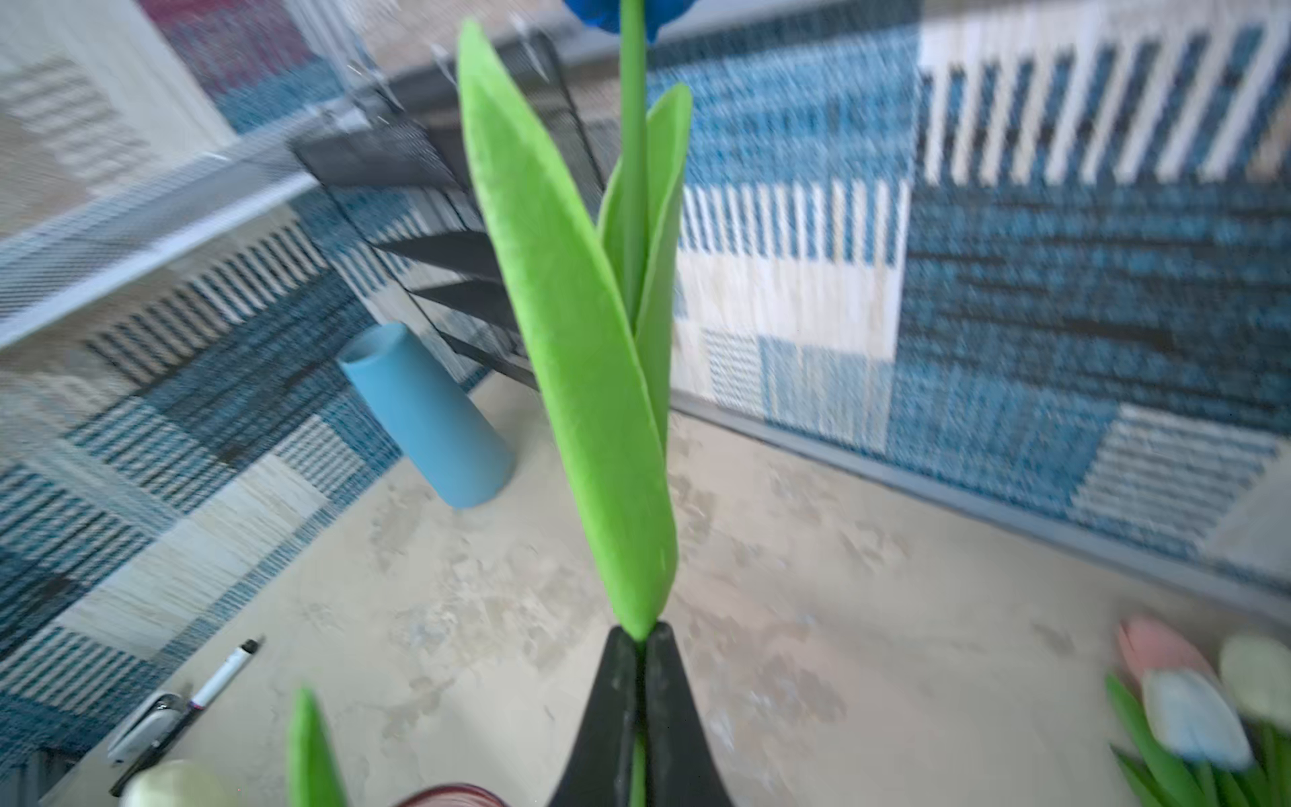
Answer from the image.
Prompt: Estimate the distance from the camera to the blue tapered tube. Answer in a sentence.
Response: The blue tapered tube appears at a camera distance of 18.8 inches.

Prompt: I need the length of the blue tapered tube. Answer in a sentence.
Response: The longest visible dimension of the blue tapered tube is 8.9 inches.

